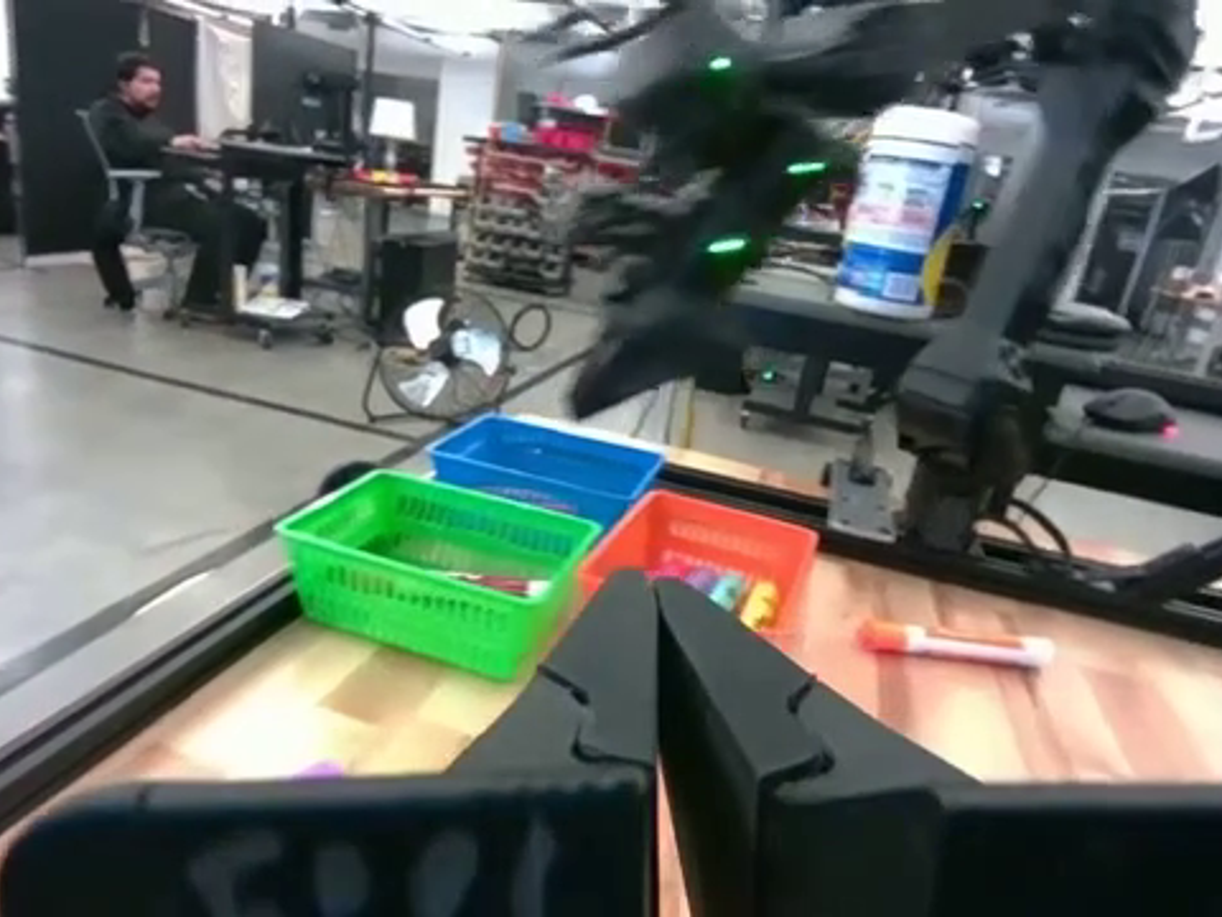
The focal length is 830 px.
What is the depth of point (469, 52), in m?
4.49
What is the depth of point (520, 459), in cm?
65.5
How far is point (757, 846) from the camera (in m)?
0.06
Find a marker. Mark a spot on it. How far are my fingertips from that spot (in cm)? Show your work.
Where the fingertips would meet: at (661, 610), depth ≈ 11.0 cm
Marker: at (887, 638), depth ≈ 50.4 cm
Ahead = object depth - fingertip depth = 50.4 - 11.0 = 39.4 cm
Right of the fingertips ≈ 17.5 cm
Down from the fingertips ≈ 8.6 cm
Distance = √(ahead² + right² + down²) = √(39.4² + 17.5² + 8.6²) = 44.0 cm
